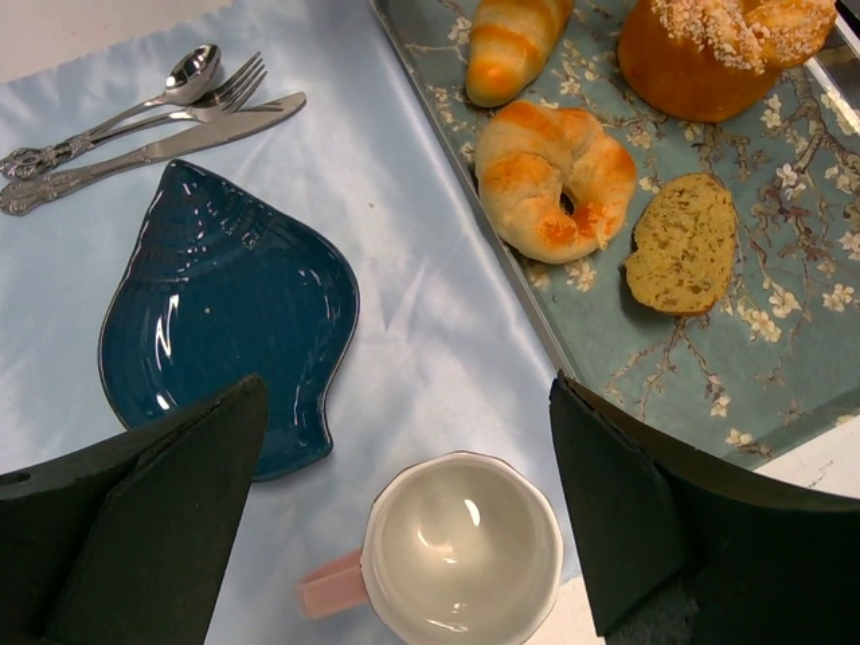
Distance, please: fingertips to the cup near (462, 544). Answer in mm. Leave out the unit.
198
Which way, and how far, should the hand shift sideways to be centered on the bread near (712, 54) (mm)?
right: 178
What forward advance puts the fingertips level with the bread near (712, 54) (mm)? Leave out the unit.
252
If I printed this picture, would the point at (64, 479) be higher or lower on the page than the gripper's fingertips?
lower
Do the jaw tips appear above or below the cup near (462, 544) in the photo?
above
